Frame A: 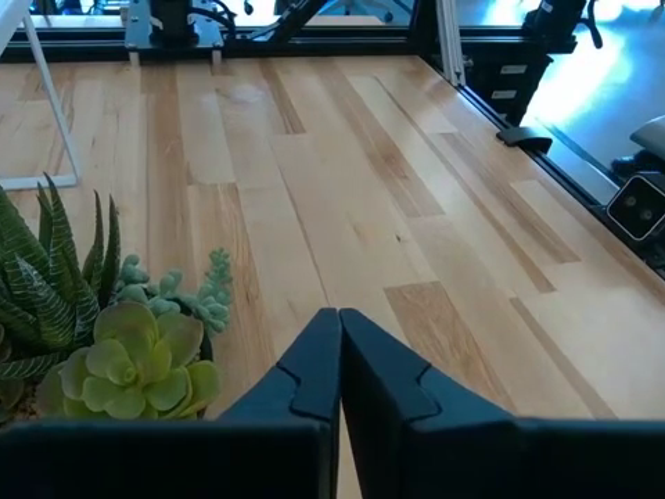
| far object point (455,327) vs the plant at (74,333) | point (455,327) |
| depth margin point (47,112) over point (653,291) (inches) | 4.2 |
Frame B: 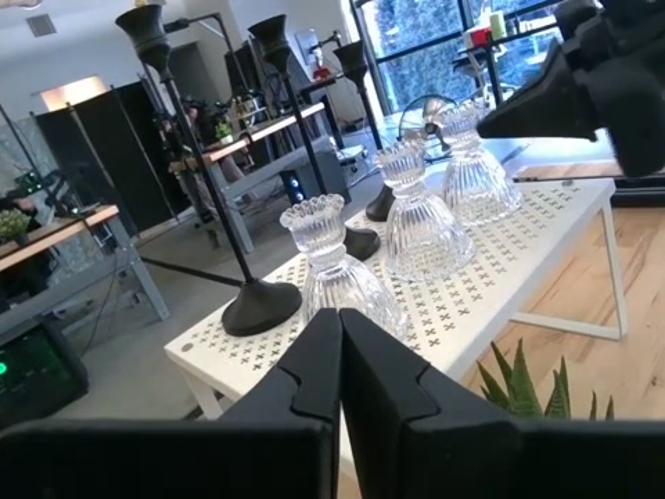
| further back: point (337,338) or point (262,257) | point (262,257) |
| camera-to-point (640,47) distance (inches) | 11.2 |
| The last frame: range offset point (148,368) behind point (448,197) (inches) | 78.8 |
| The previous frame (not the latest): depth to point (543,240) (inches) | 16.7 |
